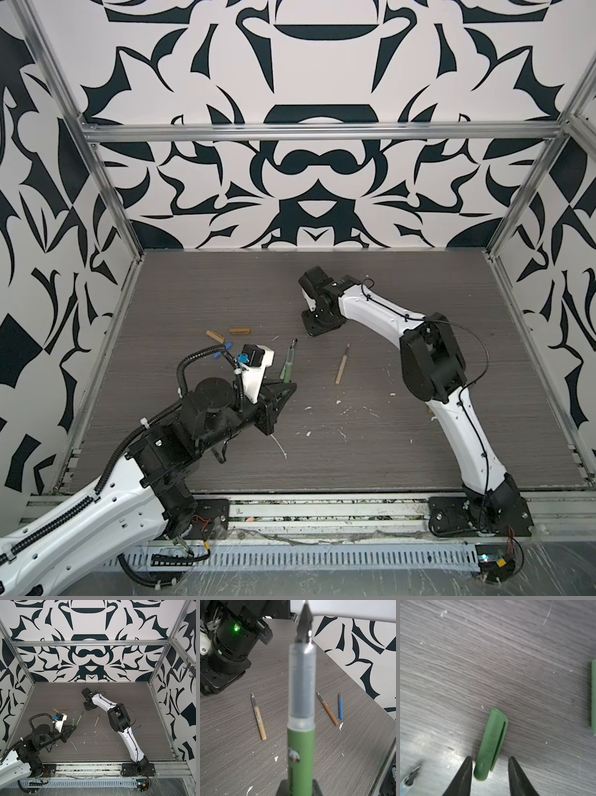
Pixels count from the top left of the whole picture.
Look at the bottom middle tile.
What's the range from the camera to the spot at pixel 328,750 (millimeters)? 393 mm from the camera.
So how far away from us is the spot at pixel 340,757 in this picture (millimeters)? Maybe 396 mm.
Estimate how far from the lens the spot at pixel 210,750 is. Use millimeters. 281 mm from the camera.
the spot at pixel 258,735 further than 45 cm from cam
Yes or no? No.
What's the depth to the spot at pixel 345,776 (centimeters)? Close to 36.5 cm.
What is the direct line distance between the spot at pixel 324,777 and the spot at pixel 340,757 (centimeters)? Roughly 7.8 cm in a straight line.
